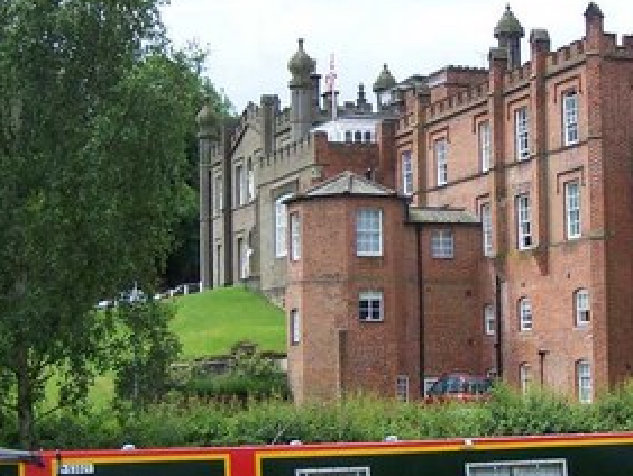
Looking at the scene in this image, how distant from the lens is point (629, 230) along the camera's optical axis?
4433 centimetres

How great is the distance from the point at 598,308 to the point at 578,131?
590 centimetres

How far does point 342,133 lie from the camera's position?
62.6m

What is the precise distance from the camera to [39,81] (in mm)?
23250

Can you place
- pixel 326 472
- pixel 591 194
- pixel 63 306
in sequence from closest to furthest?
pixel 326 472 → pixel 63 306 → pixel 591 194

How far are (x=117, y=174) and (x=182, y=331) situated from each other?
34.2 metres

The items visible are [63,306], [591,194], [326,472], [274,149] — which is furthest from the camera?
[274,149]

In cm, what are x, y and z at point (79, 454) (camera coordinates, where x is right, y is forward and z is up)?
(-244, 1506, -223)

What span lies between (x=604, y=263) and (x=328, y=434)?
21665 millimetres

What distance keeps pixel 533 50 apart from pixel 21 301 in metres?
29.9

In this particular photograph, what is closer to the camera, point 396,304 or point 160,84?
point 160,84

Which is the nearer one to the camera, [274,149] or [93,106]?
[93,106]

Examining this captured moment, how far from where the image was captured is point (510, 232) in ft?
162

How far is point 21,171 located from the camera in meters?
23.0

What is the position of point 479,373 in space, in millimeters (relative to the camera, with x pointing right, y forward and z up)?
(5476, 48583, -4569)

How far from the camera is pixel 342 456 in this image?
15582 millimetres

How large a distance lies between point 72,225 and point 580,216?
26.0 meters

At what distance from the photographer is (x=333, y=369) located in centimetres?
4550

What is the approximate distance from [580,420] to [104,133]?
30.8ft

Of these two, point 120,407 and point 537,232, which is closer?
point 120,407

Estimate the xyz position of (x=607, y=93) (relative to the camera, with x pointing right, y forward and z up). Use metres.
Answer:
(9.10, 45.13, 4.53)

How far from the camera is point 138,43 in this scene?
24147 mm

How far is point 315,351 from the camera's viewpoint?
4597 cm
